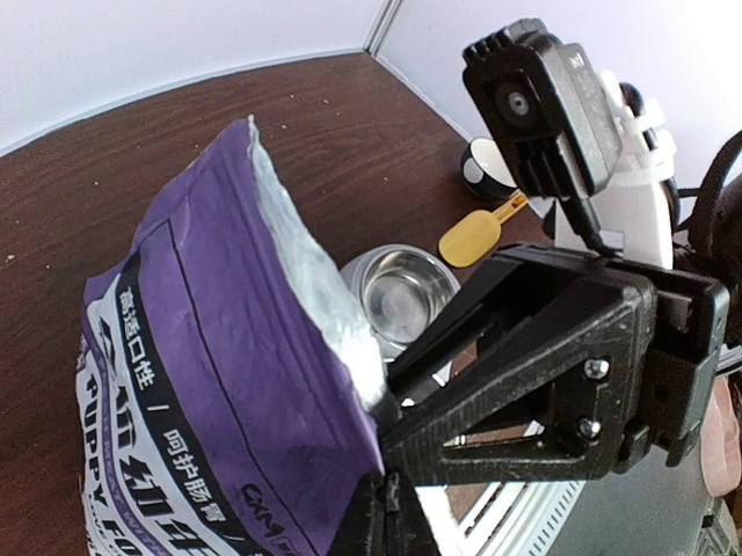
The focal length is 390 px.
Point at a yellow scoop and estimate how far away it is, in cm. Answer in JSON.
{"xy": [472, 238], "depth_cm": 54.2}
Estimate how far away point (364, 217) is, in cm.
51.2
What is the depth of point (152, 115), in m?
0.456
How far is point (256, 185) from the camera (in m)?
0.103
